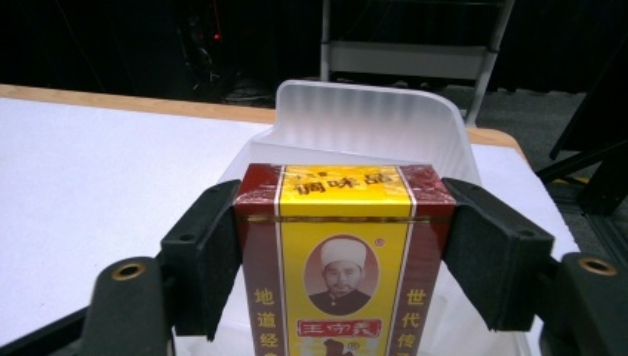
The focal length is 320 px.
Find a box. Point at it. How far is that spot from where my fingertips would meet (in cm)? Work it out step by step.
Where the fingertips would meet: at (338, 196), depth ≈ 11.2 cm
Box: at (342, 226), depth ≈ 8.4 cm
Forward = object depth - fingertip depth = 8.4 - 11.2 = -2.8 cm
Right of the fingertips ≈ -0.1 cm
Down from the fingertips ≈ 0.6 cm
Distance = √(forward² + right² + down²) = √((-2.8)² + (-0.1)² + 0.6²) = 2.9 cm
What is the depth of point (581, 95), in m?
2.017
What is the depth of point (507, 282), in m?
0.068
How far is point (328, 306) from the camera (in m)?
0.094
